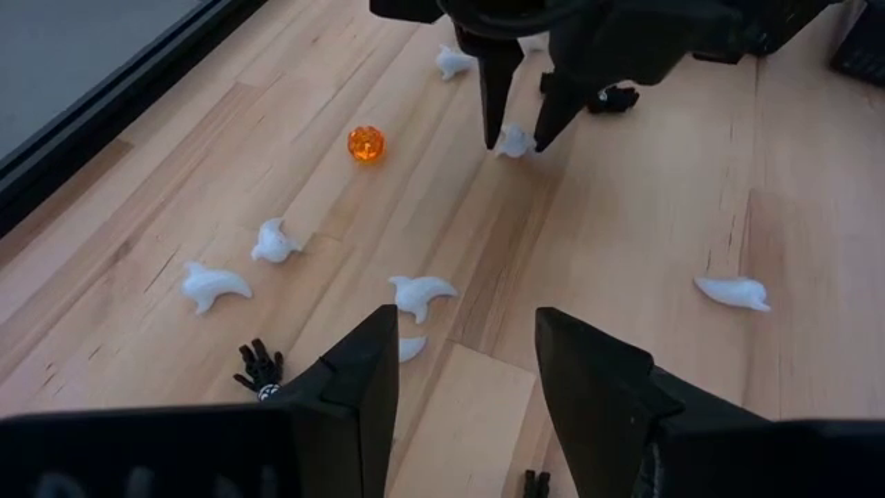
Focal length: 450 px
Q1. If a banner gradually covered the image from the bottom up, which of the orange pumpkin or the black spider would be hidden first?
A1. the black spider

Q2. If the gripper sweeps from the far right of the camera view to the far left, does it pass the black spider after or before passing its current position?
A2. after

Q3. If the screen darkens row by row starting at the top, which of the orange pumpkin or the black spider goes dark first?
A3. the orange pumpkin

